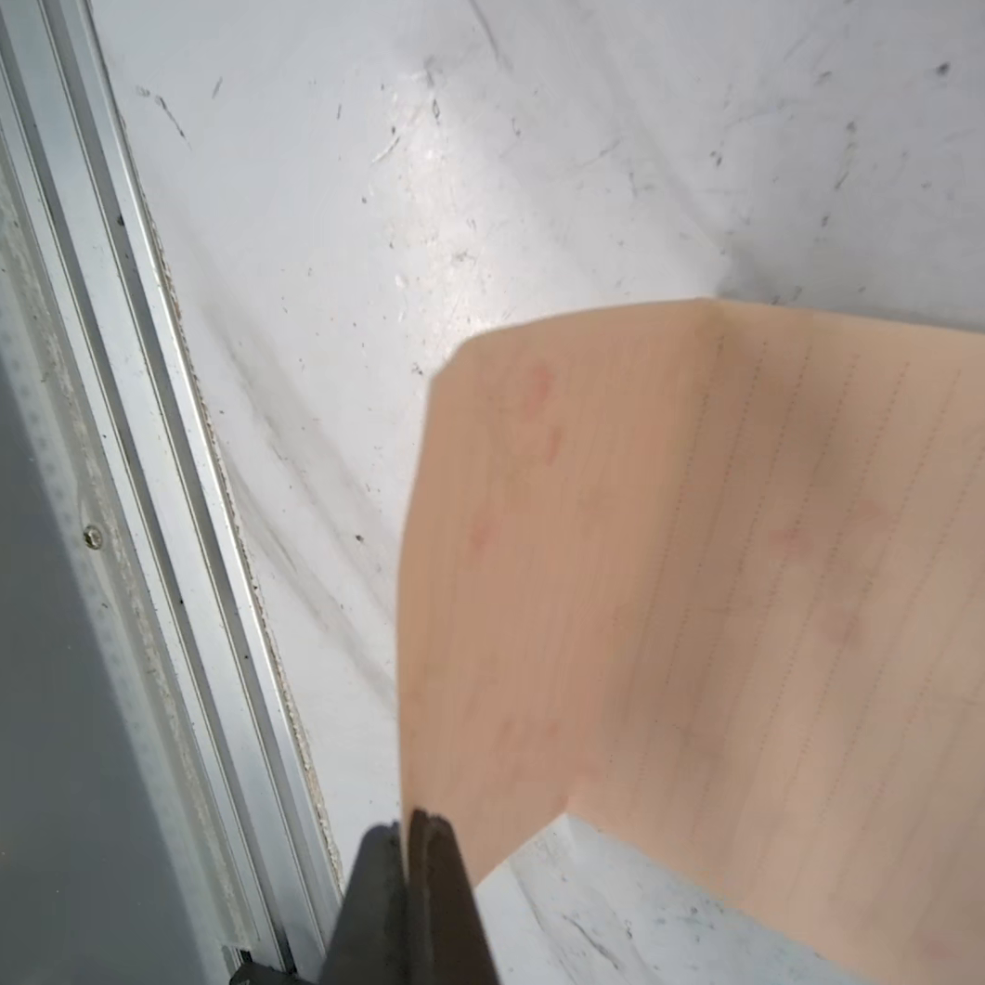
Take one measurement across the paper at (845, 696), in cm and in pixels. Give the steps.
Actual size ≈ 14.1 cm
Edge pixels: (811, 945), (897, 324)
Size in the image = √((897 - 811)² + (945 - 324)²) = 627 px
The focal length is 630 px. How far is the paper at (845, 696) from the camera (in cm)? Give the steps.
Distance from the camera = focal length · actual size / size in the image = 630 · 14.1 / 627 = 14.2 cm
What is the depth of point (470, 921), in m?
0.073
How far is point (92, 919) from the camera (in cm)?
33.6
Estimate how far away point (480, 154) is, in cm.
14.8
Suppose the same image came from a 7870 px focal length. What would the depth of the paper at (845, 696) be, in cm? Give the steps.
Distance from the camera = focal length · actual size / size in the image = 7870 · 14.1 / 627 = 177.0 cm
